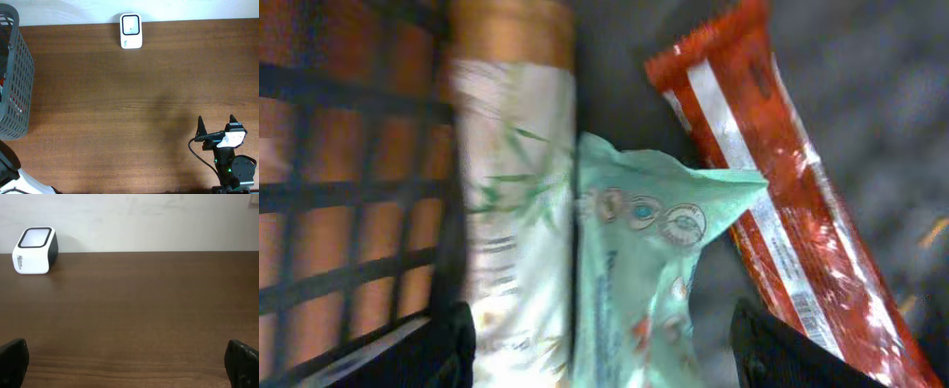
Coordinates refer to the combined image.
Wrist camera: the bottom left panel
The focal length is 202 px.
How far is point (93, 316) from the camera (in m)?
0.37
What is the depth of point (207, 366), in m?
0.28
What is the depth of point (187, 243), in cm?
62.0
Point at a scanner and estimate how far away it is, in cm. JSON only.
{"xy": [35, 250], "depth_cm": 49.6}
